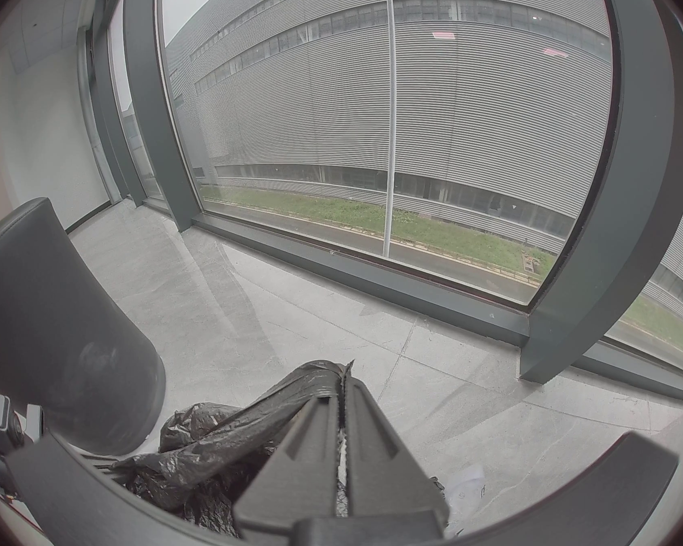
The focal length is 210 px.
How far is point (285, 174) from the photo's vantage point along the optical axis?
0.57 meters

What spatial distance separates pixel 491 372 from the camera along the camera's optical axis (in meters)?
0.35

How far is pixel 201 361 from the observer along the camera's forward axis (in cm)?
40.4

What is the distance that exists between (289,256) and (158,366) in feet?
1.48

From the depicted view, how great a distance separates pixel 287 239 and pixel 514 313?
667mm

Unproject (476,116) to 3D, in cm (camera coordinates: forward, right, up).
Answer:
(27.1, 23.5, 27.0)

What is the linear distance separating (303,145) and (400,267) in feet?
1.32

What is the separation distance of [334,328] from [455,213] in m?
0.36

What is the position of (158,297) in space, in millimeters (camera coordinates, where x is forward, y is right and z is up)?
(564, -614, -85)

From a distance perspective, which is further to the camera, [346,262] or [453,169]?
[346,262]

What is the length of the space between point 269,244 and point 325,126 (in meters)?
0.40

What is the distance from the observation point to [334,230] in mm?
594

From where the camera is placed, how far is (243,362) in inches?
15.94

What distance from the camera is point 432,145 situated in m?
0.34

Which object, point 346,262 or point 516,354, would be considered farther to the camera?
point 346,262

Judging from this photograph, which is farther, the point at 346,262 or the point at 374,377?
the point at 346,262

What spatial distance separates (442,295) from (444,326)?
71 millimetres

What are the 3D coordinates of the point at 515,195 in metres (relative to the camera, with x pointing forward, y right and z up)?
(0.308, 0.324, 0.143)

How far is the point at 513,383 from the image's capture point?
0.32 metres

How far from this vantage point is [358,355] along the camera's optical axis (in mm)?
411

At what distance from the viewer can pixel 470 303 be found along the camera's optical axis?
16.86 inches
